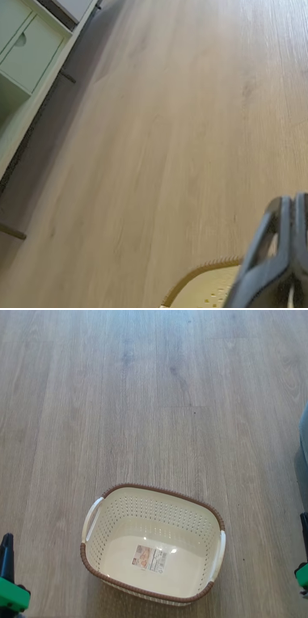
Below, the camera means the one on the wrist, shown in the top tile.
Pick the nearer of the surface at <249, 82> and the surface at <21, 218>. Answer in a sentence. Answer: The surface at <249, 82> is closer to the camera.
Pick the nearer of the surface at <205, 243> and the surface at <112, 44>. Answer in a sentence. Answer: The surface at <205, 243> is closer to the camera.
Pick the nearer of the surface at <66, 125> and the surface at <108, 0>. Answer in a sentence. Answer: The surface at <66, 125> is closer to the camera.
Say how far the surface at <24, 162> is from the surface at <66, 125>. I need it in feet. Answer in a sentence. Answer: It's about 0.8 ft.
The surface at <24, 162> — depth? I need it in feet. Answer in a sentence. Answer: The depth is 6.5 ft.
